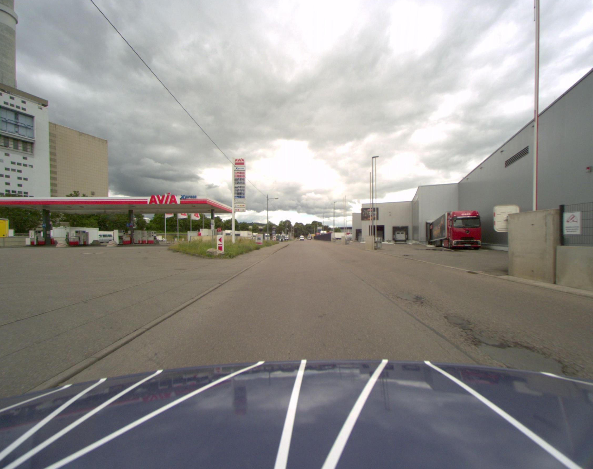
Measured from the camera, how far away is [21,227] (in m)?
80.1

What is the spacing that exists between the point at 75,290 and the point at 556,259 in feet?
45.4

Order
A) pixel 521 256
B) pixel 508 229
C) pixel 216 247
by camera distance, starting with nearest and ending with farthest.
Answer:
1. pixel 521 256
2. pixel 508 229
3. pixel 216 247

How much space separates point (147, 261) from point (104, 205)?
20.4 meters

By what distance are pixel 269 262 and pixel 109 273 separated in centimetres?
805

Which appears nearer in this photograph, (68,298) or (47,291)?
(68,298)

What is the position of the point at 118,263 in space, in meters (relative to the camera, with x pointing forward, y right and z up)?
(13.94, -10.09, -1.67)

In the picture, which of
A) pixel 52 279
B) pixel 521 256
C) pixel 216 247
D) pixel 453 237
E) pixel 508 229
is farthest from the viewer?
pixel 453 237

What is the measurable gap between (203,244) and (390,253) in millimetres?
15922

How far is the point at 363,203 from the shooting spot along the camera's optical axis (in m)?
59.2

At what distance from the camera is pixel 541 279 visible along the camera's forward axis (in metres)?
6.66

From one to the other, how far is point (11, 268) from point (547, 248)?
2190 cm

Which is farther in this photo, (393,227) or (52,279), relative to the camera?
(393,227)

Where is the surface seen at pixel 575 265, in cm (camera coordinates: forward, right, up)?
(581, 705, -79)

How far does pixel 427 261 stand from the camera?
1237 centimetres

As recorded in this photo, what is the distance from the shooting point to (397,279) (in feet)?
27.0

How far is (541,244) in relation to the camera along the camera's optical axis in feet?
21.9

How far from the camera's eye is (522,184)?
59.3ft

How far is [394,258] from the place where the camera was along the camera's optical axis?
14789 mm

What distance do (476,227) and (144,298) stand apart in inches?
1029

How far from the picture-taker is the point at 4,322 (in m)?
4.71

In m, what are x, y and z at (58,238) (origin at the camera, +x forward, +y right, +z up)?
(34.34, -32.86, -0.68)

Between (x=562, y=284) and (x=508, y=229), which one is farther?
(x=508, y=229)
